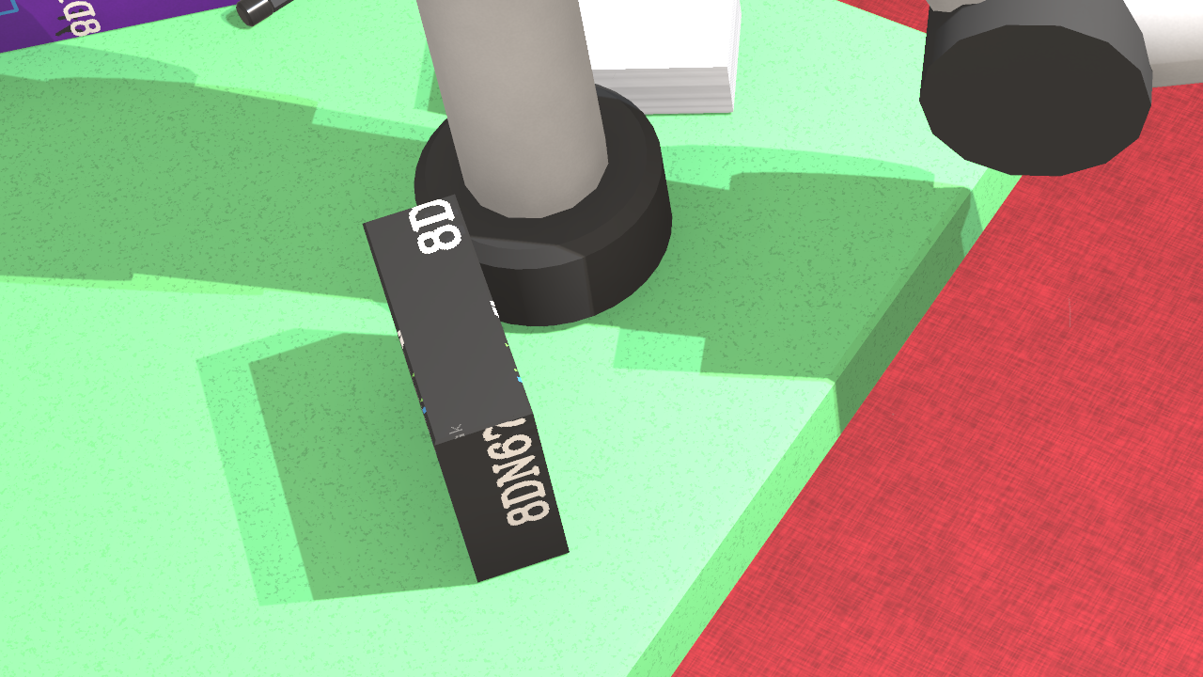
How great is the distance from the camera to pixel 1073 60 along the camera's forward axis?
0.632 metres

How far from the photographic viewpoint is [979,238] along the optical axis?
165.5 centimetres

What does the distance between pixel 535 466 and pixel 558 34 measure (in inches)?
4.59

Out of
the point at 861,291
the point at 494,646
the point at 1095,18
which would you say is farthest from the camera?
the point at 861,291

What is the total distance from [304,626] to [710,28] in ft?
0.737

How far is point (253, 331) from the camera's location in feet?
2.594

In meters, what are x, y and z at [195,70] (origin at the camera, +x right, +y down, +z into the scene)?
(-0.133, -0.088, 0.860)

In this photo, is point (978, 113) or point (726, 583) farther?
point (726, 583)

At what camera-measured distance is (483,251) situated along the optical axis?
0.754 metres

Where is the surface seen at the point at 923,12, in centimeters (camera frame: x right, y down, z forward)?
(21.7, -22.0, 177.7)

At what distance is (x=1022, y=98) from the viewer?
0.646 m

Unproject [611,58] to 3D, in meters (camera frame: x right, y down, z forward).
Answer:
(0.003, -0.086, 0.806)

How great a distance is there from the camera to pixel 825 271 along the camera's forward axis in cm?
77.6

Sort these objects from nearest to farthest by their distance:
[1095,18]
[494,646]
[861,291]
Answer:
[1095,18] → [494,646] → [861,291]

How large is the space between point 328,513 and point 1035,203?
0.993m

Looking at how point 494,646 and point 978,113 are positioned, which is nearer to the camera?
point 978,113

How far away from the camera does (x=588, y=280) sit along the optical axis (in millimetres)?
759

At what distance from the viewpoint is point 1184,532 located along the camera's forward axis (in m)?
1.507

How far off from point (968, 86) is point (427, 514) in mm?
203

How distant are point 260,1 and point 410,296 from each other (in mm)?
198

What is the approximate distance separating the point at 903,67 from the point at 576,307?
137mm

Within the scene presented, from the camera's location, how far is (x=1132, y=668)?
4.787ft

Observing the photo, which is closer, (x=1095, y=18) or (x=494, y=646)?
(x=1095, y=18)
